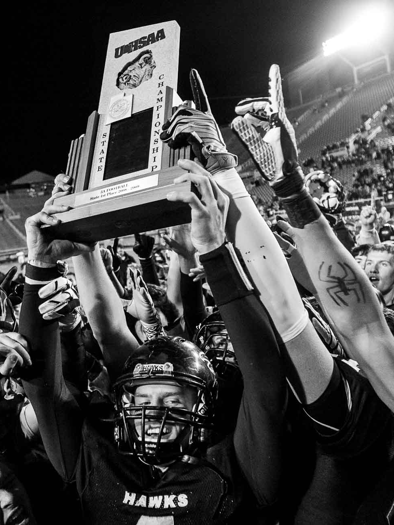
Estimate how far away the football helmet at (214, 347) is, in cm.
222.5
